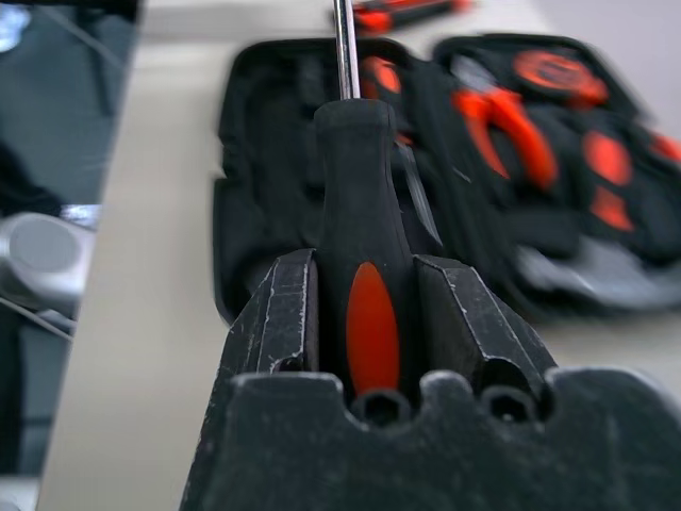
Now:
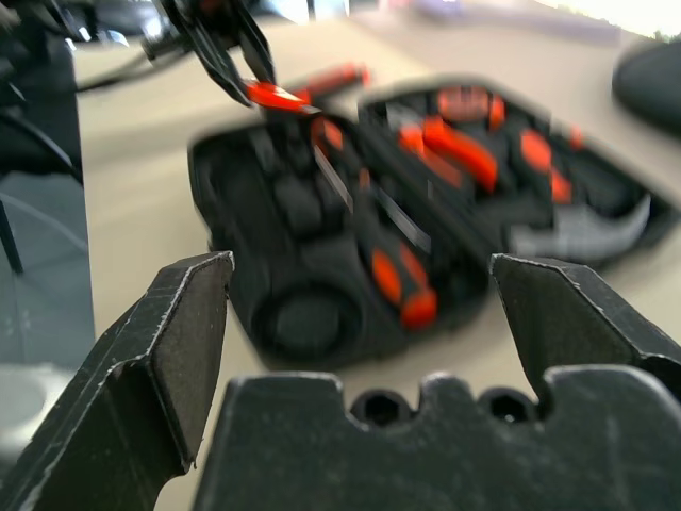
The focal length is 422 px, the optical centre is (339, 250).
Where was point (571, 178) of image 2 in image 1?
[636, 204]
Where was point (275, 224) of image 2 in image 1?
[293, 167]
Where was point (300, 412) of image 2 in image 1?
on the gripper
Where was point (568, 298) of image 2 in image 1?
on the gripper
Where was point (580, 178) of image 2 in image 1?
[644, 206]
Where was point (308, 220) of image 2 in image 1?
[324, 175]
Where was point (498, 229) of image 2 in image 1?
[516, 243]
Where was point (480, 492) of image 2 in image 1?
on the gripper
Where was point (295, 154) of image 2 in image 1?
[342, 90]
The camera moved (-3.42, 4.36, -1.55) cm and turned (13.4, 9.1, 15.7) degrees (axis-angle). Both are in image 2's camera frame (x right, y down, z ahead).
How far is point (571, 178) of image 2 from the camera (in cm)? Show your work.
In image 1: (636, 204)
Lens distortion: small
Corrected for the turn = (636, 204) rotated by (-13.4, -9.1, -15.7) degrees = (534, 240)
Disparity in y = 240 − 178 = 62 px
Pixels from centre = 240 − 250 = -10 px
Depth = (focal length × move down − pixels from centre × move ahead) ÷ disparity = (422 × 4.36 − (-10) × (-1.55)) ÷ 62 = (1839.92 − 15.5) ÷ 62 = 1824.42 ÷ 62 = 29.4 cm
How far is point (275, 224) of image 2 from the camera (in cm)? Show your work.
In image 1: (293, 167)
Lens distortion: small
Corrected for the turn = (293, 167) rotated by (-13.4, -9.1, -15.7) degrees = (217, 290)
Disparity in y = 290 − 224 = 66 px
Pixels from centre = 290 − 250 = 40 px
Depth = (focal length × move down − pixels from centre × move ahead) ÷ disparity = (422 × 4.36 − 40 × (-1.55)) ÷ 66 = (1839.92 − (-62)) ÷ 66 = 1901.92 ÷ 66 = 28.8 cm
